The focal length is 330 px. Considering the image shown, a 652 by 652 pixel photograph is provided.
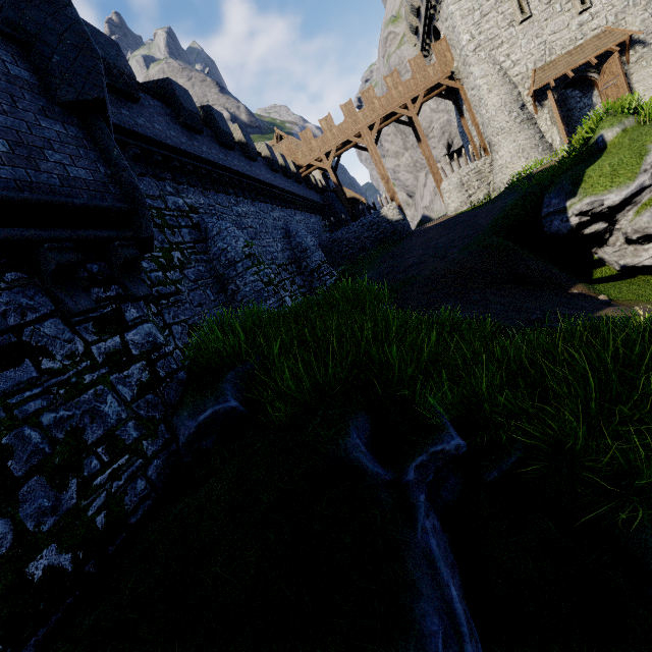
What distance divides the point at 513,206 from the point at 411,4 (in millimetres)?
22815

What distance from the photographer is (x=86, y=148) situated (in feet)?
15.5

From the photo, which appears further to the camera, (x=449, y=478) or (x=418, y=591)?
(x=449, y=478)

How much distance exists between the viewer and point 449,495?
3625mm

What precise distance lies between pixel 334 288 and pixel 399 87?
1032 inches

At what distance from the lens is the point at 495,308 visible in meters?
9.50

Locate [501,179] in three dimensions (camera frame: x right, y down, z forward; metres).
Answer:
(12.96, -10.78, 24.05)

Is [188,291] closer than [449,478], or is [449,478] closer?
[449,478]

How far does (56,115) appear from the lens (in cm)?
447

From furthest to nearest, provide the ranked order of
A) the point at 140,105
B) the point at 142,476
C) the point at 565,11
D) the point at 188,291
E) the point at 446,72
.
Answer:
the point at 446,72, the point at 565,11, the point at 140,105, the point at 188,291, the point at 142,476

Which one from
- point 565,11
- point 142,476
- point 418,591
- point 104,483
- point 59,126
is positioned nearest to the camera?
point 418,591

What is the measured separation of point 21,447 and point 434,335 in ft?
16.6

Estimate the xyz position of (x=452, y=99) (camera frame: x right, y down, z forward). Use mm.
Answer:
(10863, -19414, 27922)

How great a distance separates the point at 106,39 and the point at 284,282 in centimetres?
1149

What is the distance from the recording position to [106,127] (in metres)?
5.01

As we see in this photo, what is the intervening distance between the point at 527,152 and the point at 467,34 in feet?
29.1

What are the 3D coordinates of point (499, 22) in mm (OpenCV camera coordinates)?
(11439, -19959, 21469)

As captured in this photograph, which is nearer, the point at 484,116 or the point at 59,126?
the point at 59,126

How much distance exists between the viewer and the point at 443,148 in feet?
168

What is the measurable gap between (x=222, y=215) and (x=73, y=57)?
1042 cm

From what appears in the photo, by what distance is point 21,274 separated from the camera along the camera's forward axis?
12.3ft

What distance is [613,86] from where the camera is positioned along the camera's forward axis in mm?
20594

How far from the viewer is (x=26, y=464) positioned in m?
3.12
